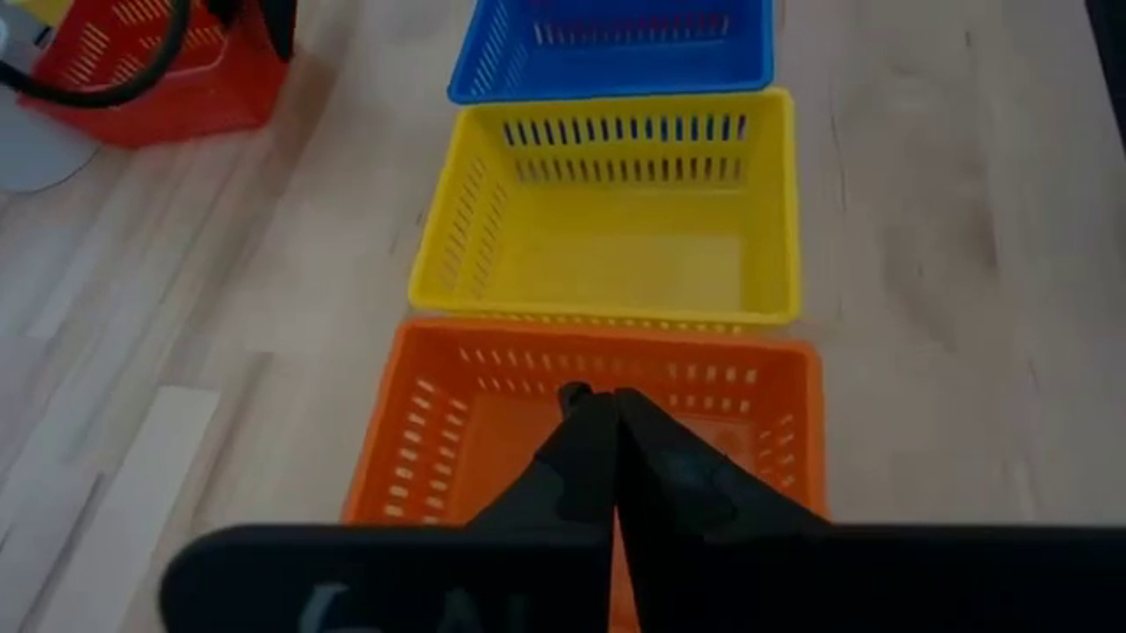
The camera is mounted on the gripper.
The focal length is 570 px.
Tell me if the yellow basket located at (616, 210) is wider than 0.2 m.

nope

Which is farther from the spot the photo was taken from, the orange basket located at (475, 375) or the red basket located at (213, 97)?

red basket

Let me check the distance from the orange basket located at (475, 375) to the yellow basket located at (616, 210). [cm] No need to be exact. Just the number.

12

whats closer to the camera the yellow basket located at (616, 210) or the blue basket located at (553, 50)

yellow basket

